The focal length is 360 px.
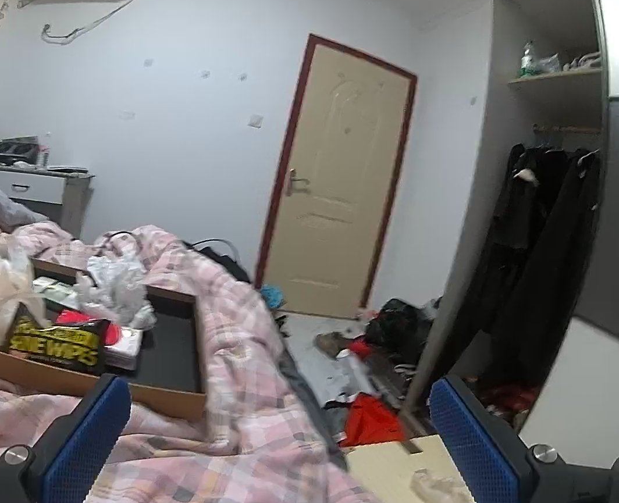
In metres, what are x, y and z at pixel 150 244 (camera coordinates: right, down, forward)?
(-0.310, -0.017, 0.655)

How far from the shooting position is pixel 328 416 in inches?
45.39

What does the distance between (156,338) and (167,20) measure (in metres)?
2.309

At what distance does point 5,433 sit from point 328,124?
239.9cm

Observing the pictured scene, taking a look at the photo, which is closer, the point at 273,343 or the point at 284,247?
the point at 273,343

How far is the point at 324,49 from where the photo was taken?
2.207m

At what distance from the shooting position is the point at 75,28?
1.654 metres

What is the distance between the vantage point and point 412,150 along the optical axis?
2.482m

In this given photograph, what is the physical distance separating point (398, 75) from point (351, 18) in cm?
55.5

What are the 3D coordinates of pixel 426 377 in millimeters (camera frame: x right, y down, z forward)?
(432, 448, 1201)

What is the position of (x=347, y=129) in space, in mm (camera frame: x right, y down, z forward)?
(271, -836, 2369)

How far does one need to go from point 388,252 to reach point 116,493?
2476 mm

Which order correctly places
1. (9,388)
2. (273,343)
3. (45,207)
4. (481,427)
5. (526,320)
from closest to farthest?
(481,427)
(9,388)
(273,343)
(526,320)
(45,207)

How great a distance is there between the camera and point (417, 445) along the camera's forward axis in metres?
0.764

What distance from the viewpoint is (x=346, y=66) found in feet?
7.465

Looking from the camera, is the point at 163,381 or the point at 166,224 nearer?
the point at 163,381

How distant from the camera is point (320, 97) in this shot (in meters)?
2.268

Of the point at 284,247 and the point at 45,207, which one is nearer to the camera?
the point at 45,207

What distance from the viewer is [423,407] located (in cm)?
121.5

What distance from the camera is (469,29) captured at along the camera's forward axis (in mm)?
1927

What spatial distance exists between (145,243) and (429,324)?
107.7 cm

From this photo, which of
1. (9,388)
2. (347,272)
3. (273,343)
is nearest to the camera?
(9,388)

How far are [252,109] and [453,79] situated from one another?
1.360 metres
